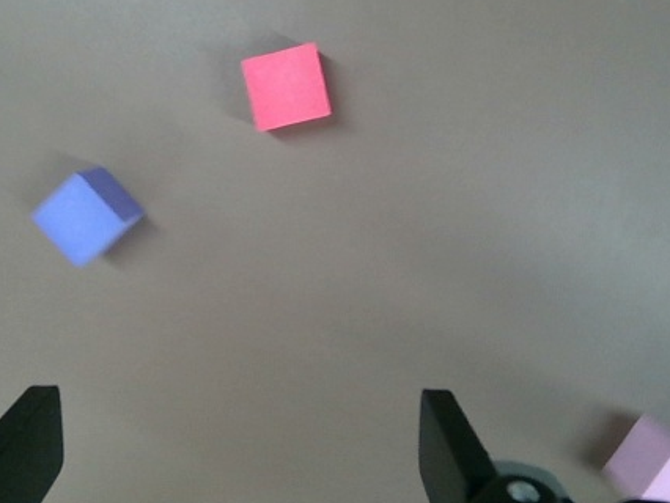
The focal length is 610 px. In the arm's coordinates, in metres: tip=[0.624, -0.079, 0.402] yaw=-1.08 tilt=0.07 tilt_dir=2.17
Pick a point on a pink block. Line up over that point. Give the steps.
Pink block: pixel (285, 84)
Where the gripper would land: (298, 218)
Error right in the image ≈ -0.006 m
Error up in the image ≈ 0.119 m
Image right, in the arm's axes = (cos(yaw), sin(yaw)) = (cos(-1.08), sin(-1.08)) = (0.471, -0.882)
Image up, in the arm's axes = (-sin(yaw), cos(yaw)) = (0.882, 0.471)
Move = error right × image right + error up × image up = -0.006 × (0.471, -0.882) + 0.119 × (0.882, 0.471) = (0.102, 0.061) m
New position = tip + move = (0.624, -0.079) + (0.102, 0.061) = (0.726, -0.018) m
Length of the move = √(0.102² + 0.061²) = 0.119 m
Lined up before moving (within 0.02 m)? 0.119 ≥ 0.02, so no
